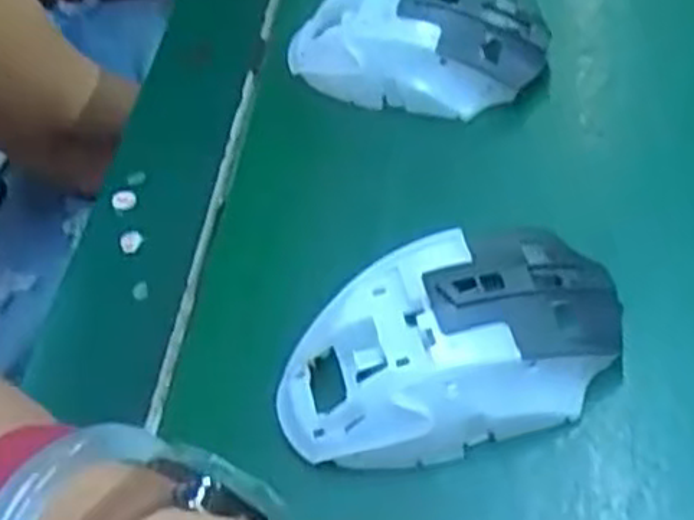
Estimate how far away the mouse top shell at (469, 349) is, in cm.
31.7
